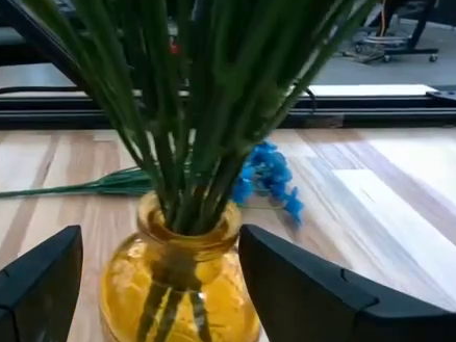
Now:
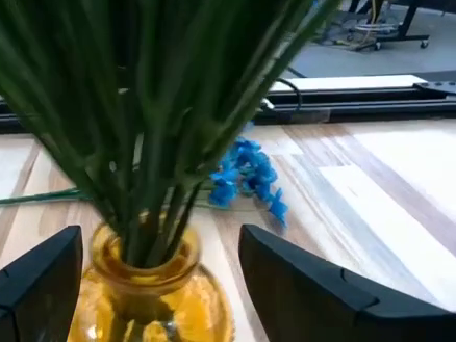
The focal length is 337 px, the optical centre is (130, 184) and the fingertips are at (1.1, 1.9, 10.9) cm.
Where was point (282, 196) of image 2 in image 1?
[298, 195]
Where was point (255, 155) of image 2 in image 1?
[271, 155]
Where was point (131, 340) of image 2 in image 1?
[167, 309]
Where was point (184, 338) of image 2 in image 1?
[209, 319]
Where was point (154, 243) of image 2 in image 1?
[199, 212]
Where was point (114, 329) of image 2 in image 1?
[150, 297]
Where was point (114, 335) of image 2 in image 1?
[149, 304]
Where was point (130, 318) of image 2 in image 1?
[169, 285]
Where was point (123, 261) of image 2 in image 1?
[168, 227]
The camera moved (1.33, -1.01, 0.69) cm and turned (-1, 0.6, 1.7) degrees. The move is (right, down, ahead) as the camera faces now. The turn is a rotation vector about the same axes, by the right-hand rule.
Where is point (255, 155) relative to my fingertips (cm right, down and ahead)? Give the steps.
In image 1: (271, 155)
Lens distortion: small
Without the rotation = (271, 155) rotated by (1, -0.6, -1.7) degrees = (266, 145)
Disparity in x = 266 - 255 = 11 px
Pixels from centre = 266 - 130 = 136 px
Depth = (focal length * move right - pixels from centre * move ahead) / disparity = (337 * 1.33 - 136 * 0.69) / 11 = (448.21 - 93.84) / 11 = 354.37 / 11 = 32.2 cm
Right of the camera = (x - centre x) * depth / focal length = (255 - 130) * 32.2 / 337 = 11.9 cm
Down from the camera = (y - centre y) * depth / focal length = (155 - 184) * 32.2 / 337 = -2.8 cm
From the fingertips = (right, down, depth) - fingertips = (11.9, -2.8, 32.2) - (1.1, 1.9, 10.9) = (10.8, -4.7, 21.3) cm
If I closed now, would that point be between the fingertips? no
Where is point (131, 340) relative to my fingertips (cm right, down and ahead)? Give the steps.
In image 1: (167, 309)
Lens distortion: small
Without the rotation = (167, 309) rotated by (1, -0.6, -1.7) degrees = (167, 301)
Disparity in y = 301 - 340 = -39 px
Pixels from centre = 301 - 184 = 117 px
Depth = (focal length * move down - pixels from centre * move ahead) / disparity = (337 * (-1.01) - 117 * 0.69) / (-39) = (-340.37 - 80.73) / (-39) = -421.1 / (-39) = 10.8 cm
Right of the camera = (x - centre x) * depth / focal length = (131 - 130) * 10.8 / 337 = 0.0 cm
Down from the camera = (y - centre y) * depth / focal length = (340 - 184) * 10.8 / 337 = 5.0 cm
From the fingertips = (right, down, depth) - fingertips = (0.0, 5.0, 10.8) - (1.1, 1.9, 10.9) = (-1.1, 3.1, -0.1) cm
If I closed now, would that point be between the fingertips? no
